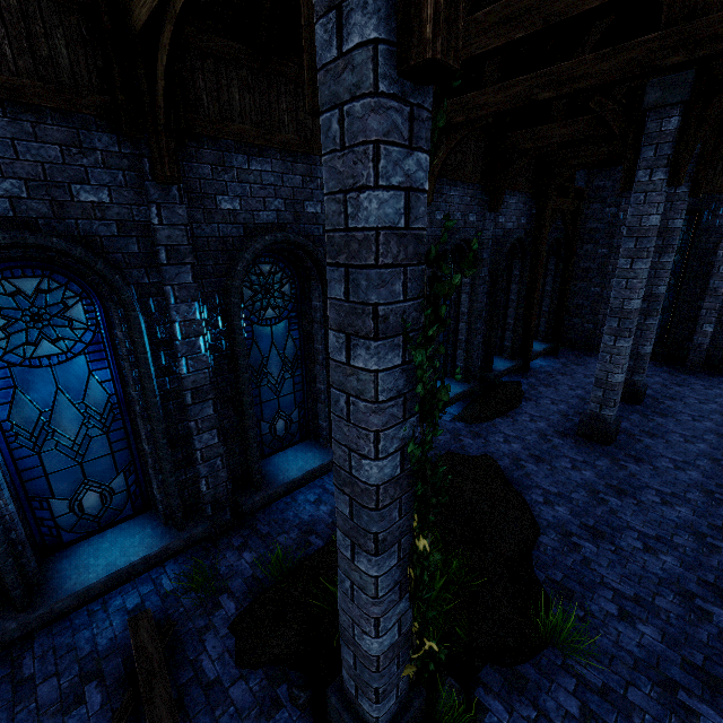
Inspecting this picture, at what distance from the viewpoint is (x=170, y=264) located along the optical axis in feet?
15.1

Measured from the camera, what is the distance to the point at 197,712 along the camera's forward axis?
3744 millimetres

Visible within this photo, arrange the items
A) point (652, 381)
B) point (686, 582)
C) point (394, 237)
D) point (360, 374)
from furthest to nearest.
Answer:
point (652, 381) > point (686, 582) > point (360, 374) > point (394, 237)

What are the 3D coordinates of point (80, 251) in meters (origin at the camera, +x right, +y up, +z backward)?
(-2.95, 1.16, -3.80)

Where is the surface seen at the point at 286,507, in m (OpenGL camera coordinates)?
(-1.37, -2.67, -6.61)

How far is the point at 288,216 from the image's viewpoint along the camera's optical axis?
5668 millimetres

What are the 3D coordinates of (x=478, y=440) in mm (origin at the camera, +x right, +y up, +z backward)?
(2828, -1899, -8742)

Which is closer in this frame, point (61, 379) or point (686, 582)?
point (61, 379)

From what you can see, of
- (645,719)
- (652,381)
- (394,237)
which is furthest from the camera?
(652,381)

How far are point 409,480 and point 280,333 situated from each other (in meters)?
4.51

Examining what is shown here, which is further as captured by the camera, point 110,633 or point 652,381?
point 652,381

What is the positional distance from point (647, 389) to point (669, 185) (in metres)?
7.12

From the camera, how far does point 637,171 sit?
23.0 ft

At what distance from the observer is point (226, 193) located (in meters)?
4.95

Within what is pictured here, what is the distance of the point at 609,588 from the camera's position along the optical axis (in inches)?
197

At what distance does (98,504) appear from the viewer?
5062mm

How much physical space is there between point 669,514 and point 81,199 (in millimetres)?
9798

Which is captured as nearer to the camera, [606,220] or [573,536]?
[573,536]

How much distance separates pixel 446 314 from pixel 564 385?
16.7 ft

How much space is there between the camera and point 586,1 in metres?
3.37

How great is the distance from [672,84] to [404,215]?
311 inches

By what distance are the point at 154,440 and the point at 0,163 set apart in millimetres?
3355

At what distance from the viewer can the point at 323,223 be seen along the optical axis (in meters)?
6.14
